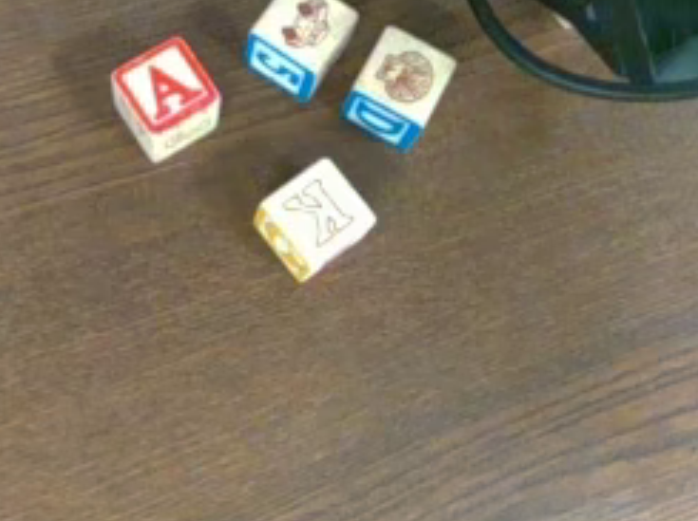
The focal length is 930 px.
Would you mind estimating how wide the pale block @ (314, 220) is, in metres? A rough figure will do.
0.03 m

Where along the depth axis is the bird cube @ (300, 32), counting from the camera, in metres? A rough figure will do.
0.35 m

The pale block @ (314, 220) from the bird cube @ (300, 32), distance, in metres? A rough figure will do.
0.07 m

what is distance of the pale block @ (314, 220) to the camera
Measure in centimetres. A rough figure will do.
33 cm

